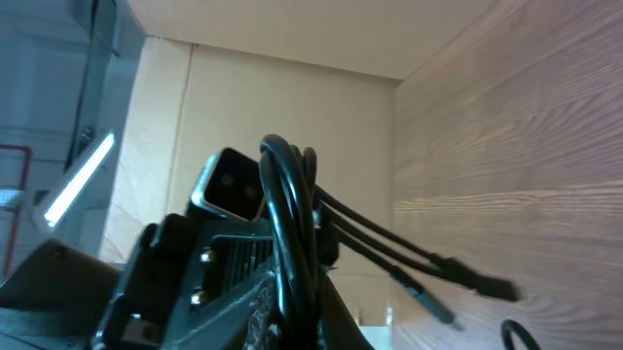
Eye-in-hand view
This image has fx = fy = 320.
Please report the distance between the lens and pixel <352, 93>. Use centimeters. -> 103 centimeters, roughly.
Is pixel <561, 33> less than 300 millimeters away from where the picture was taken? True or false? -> False
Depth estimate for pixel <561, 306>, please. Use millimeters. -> I'd estimate 447 millimeters.
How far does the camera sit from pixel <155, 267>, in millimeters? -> 163 millimeters, roughly.
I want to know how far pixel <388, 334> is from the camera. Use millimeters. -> 956 millimeters from the camera.
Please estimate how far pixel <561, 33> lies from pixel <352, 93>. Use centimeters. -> About 61 centimeters.
